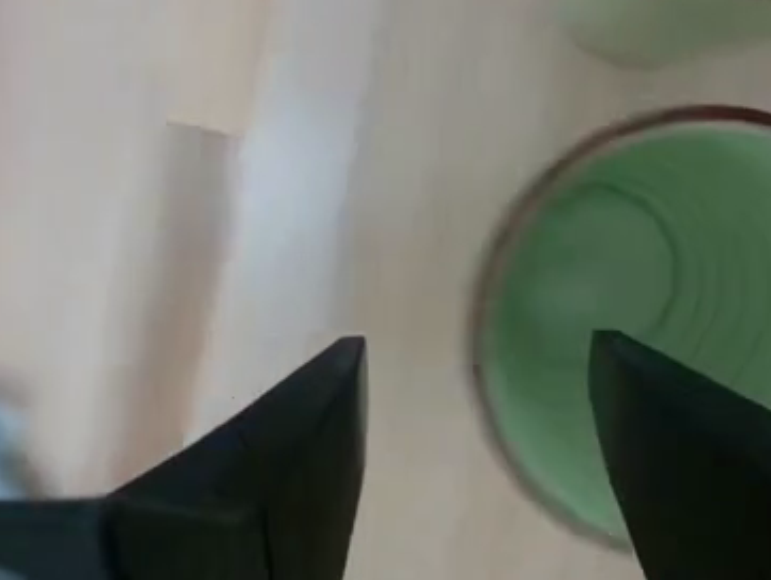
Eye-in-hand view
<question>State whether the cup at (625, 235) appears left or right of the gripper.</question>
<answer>right</answer>
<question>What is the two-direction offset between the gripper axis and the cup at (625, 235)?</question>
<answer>73mm right, 34mm down</answer>
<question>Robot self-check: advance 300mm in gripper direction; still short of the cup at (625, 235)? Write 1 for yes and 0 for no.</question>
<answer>0</answer>
